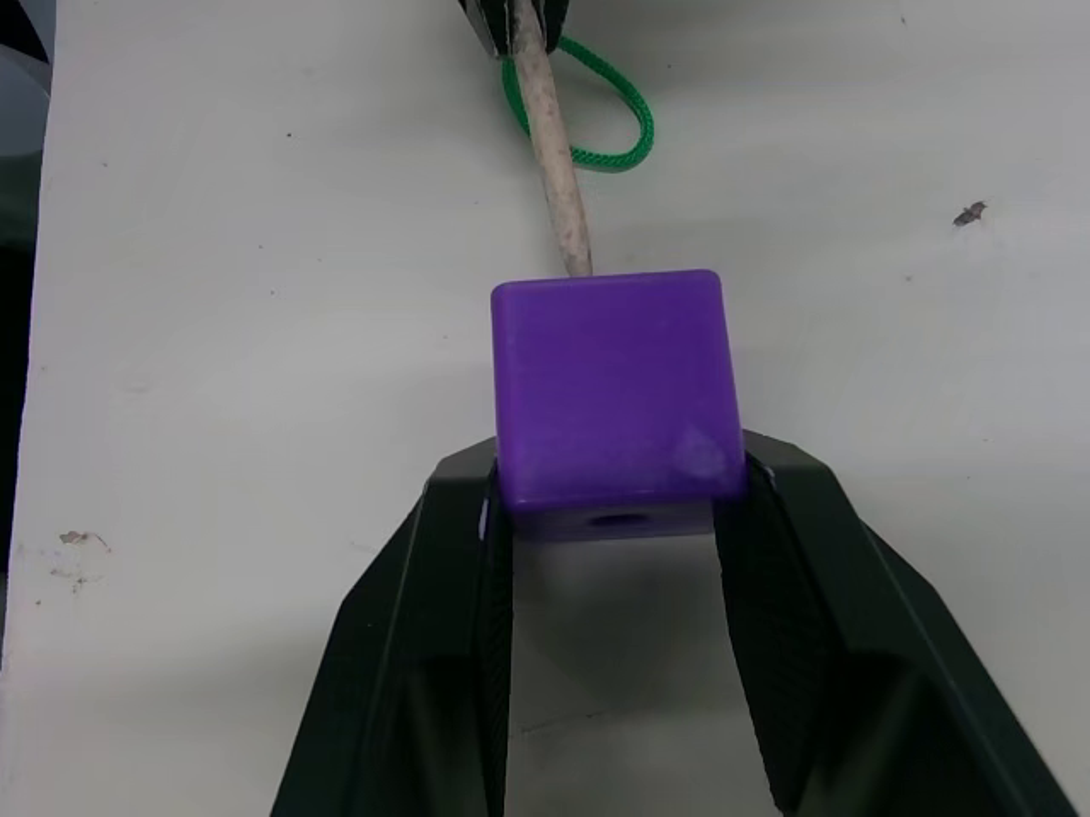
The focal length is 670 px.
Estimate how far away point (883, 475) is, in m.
0.097
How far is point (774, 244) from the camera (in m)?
0.111
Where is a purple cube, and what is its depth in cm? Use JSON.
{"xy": [617, 395], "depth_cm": 7.8}
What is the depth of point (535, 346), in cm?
8.0
